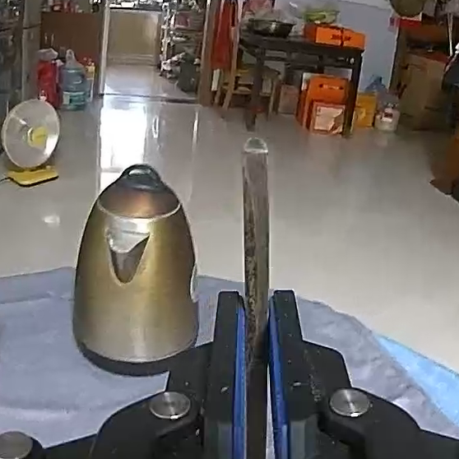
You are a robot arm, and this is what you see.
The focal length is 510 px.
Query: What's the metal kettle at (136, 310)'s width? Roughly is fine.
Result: Something like 13 cm.
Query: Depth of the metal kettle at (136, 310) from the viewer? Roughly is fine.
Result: The camera is 52 cm from the metal kettle at (136, 310).
